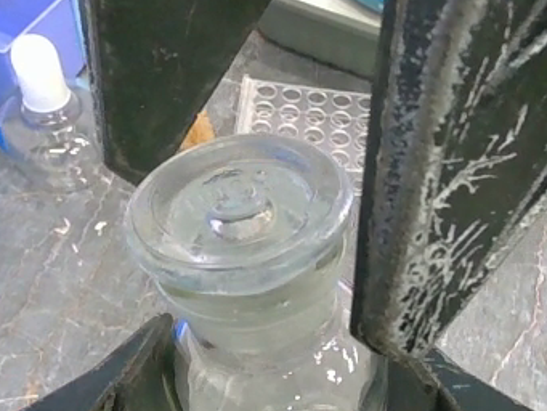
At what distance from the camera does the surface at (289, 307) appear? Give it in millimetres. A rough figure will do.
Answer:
96 millimetres.
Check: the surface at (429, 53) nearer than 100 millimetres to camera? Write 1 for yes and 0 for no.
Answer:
1
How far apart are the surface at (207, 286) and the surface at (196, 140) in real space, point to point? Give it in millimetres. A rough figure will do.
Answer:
378 millimetres.
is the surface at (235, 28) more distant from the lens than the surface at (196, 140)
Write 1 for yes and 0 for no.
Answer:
0
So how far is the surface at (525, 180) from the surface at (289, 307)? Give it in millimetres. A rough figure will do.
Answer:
39 millimetres.
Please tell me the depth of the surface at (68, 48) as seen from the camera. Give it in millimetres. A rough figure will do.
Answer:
488 millimetres.
